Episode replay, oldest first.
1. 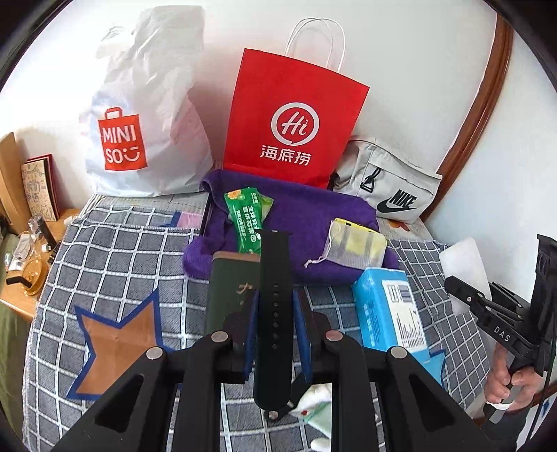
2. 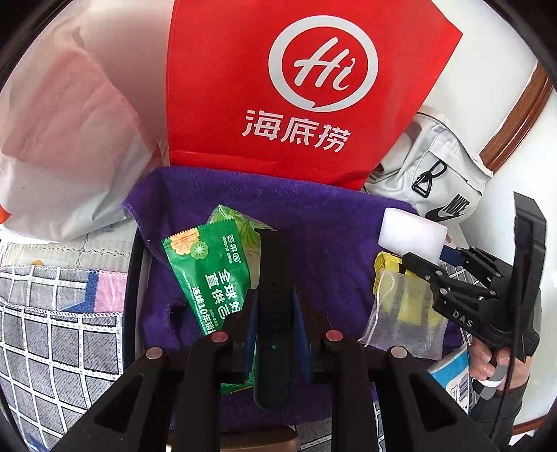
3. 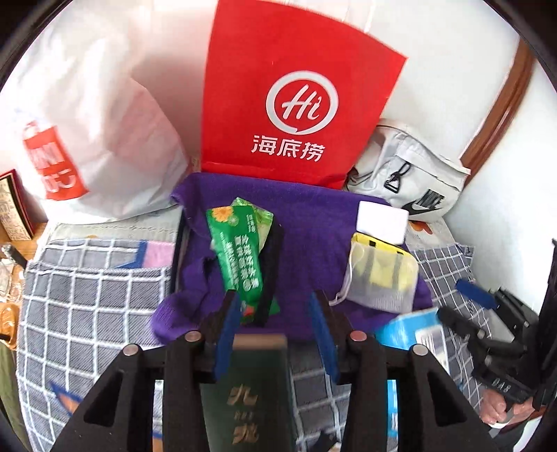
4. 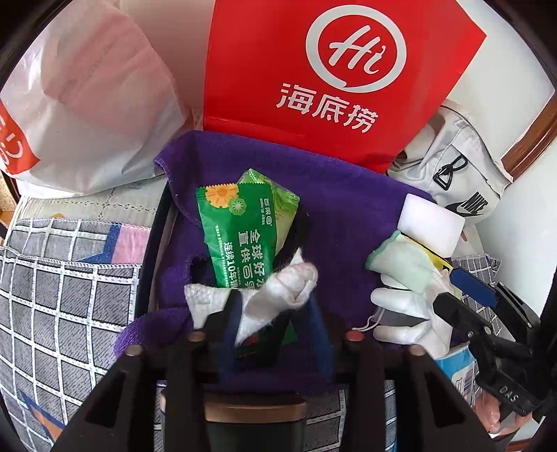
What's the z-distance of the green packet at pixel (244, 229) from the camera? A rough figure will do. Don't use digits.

Six inches.

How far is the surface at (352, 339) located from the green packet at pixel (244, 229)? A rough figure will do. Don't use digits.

Four inches.

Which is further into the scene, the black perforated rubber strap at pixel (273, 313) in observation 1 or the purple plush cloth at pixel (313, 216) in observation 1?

The purple plush cloth.

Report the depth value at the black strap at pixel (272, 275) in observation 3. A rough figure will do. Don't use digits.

Nine inches.

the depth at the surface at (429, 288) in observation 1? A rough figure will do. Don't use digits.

Fifteen inches.

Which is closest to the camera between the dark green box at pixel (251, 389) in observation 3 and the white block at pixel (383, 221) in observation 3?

The dark green box.

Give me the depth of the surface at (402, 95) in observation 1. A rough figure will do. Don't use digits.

Fifteen inches.

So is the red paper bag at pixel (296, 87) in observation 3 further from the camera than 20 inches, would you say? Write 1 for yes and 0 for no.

0

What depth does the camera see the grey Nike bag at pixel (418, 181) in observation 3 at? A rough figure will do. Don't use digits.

Thirteen inches.

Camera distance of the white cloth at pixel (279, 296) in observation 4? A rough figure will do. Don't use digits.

Five inches.

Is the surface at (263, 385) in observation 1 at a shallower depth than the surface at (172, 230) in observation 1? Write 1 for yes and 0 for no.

1

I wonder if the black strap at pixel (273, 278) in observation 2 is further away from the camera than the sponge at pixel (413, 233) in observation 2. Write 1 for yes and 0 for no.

0

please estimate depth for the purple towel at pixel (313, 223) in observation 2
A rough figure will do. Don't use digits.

Nine inches.

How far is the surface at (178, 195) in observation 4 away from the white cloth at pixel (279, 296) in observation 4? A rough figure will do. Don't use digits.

Four inches.

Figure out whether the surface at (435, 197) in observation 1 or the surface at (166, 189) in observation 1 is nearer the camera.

The surface at (166, 189) in observation 1.

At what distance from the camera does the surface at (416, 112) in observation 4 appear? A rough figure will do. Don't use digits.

Six inches.

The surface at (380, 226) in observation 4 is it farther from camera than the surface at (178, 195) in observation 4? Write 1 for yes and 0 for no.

1

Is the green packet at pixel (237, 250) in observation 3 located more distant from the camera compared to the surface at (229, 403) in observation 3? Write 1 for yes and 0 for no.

1

